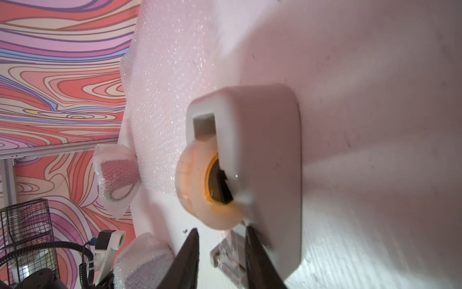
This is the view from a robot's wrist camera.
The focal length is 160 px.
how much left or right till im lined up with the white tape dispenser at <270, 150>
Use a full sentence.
The left-right offset of the white tape dispenser at <270, 150> with respect to the end effector is 24 mm to the right.

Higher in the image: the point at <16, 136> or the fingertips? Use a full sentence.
The point at <16, 136> is higher in the image.

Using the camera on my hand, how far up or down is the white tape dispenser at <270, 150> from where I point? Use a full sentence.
The TCP, moving up or down in the tool frame to center on the white tape dispenser at <270, 150>, needs to go 46 mm up.

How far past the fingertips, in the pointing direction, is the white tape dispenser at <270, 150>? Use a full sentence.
Moving straight along its axis, the tool tip reaches the level of the white tape dispenser at <270, 150> after 15 mm.

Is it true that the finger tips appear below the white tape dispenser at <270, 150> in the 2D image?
Yes.

